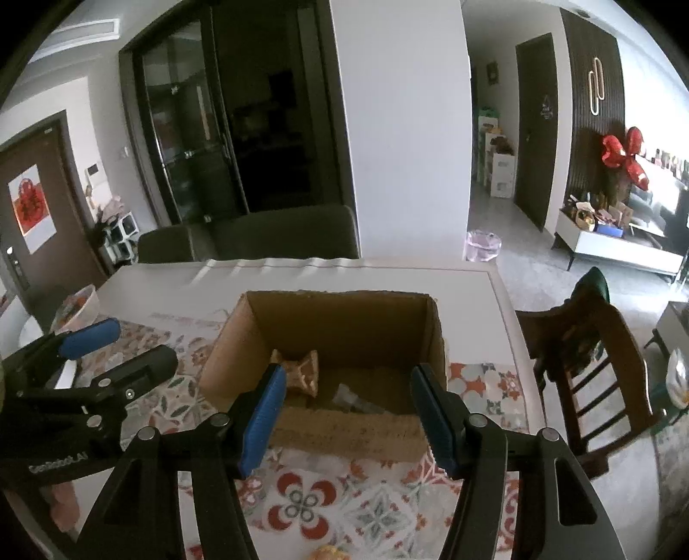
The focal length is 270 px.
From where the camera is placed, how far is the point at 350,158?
1.157 metres

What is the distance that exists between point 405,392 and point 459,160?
1.157m

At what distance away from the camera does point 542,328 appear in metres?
0.466

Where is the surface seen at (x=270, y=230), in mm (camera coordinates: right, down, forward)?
(-212, -181, 687)

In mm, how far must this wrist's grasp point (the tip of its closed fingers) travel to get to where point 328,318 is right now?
196

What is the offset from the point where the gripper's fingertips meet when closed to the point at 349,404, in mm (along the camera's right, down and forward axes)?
(0, 103, 198)

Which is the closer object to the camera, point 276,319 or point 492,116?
point 276,319

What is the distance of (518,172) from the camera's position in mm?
2470

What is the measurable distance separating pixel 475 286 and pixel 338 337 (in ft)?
1.093

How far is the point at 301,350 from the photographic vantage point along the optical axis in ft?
1.222

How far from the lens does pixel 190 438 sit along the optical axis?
6.6cm

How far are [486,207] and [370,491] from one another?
307.9 centimetres

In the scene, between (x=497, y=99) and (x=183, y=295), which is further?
(x=497, y=99)

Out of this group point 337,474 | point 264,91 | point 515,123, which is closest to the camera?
point 337,474

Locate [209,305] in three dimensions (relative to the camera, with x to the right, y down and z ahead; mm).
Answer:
(-326, 21, 564)

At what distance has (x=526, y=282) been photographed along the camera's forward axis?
1574 mm

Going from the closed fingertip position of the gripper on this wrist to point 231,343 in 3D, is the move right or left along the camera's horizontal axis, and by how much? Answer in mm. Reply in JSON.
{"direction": "left", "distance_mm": 137}

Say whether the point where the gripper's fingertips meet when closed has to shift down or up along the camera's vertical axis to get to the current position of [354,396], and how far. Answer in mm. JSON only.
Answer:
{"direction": "down", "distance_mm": 94}

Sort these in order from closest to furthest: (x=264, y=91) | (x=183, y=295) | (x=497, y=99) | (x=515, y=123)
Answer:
(x=183, y=295) < (x=264, y=91) < (x=515, y=123) < (x=497, y=99)

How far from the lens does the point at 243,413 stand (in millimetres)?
82

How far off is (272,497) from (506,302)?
514 mm

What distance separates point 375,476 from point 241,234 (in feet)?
2.221

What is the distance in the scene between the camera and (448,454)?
2.72 inches

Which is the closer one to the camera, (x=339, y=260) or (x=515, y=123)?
(x=339, y=260)

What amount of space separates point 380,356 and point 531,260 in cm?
204.6

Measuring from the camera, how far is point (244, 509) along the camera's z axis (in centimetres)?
23.3

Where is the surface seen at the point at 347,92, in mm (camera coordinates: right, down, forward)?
(-6, -924, 941)
